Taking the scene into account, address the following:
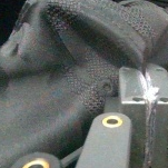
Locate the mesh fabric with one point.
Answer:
(65, 90)

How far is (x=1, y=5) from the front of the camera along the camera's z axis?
1.285 m

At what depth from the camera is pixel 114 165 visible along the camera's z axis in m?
0.056

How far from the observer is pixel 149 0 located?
1.139 metres

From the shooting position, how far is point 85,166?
5.7 cm

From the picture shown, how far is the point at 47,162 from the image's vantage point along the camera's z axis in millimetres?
62
